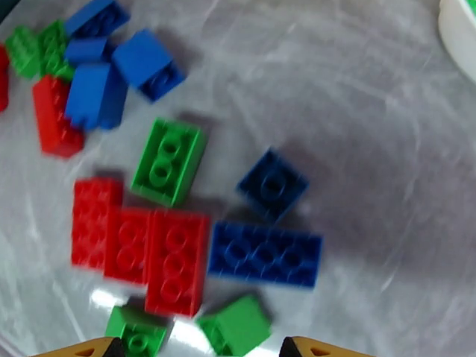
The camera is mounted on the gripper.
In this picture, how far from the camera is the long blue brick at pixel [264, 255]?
7.0 inches
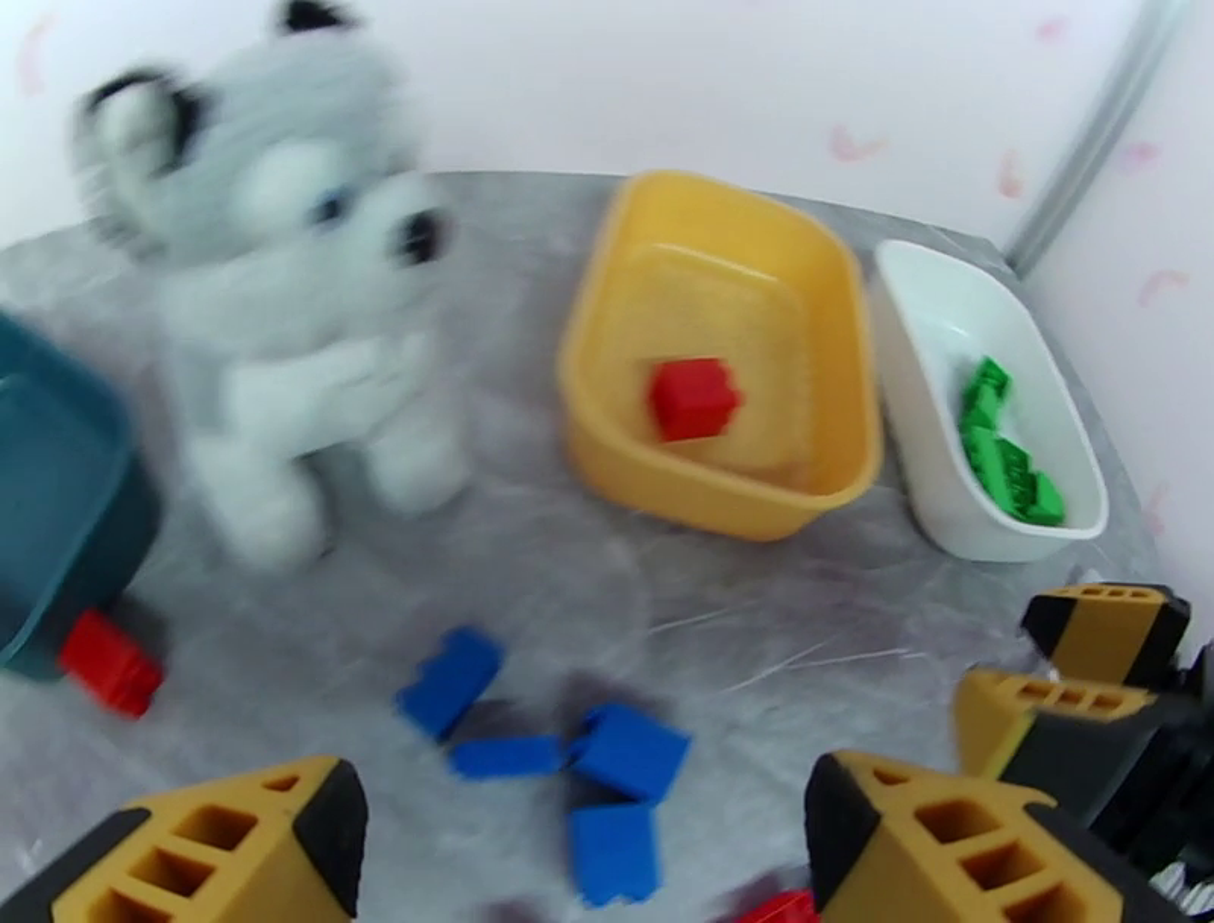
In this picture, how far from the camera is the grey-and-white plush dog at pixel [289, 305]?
6.5 inches
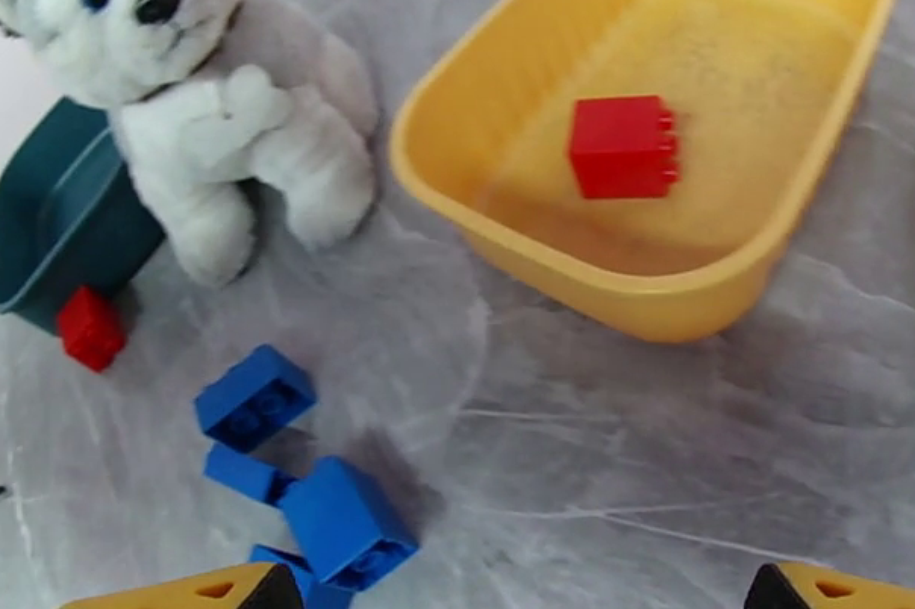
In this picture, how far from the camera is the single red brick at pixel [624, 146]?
9.9 inches
